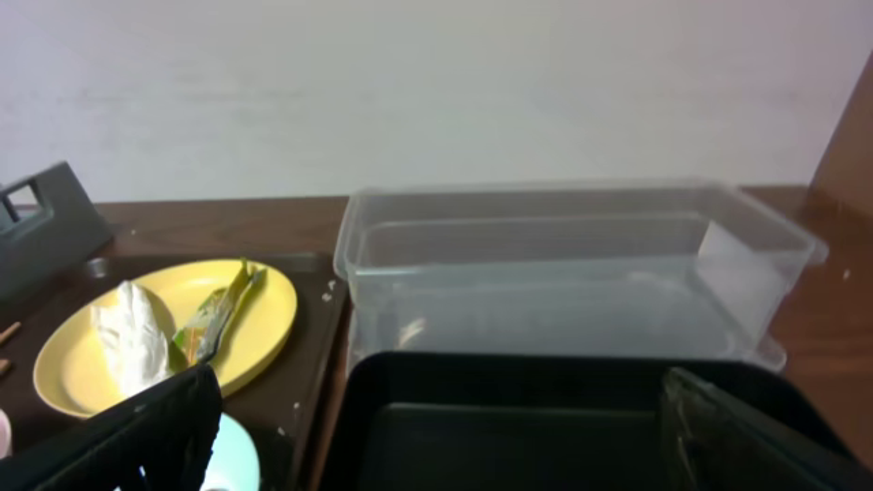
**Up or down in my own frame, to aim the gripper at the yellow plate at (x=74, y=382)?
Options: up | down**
down

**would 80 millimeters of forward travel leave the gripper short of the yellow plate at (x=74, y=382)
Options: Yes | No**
Yes

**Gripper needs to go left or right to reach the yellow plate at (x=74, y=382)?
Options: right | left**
left

